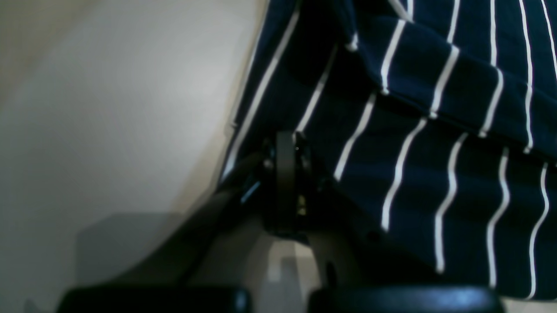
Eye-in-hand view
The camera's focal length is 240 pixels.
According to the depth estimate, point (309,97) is 13 cm from the camera.
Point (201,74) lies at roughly 12 cm from the camera.
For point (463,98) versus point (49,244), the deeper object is point (463,98).
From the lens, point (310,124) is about 12 cm away.
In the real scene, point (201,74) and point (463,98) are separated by 15 cm, point to point.
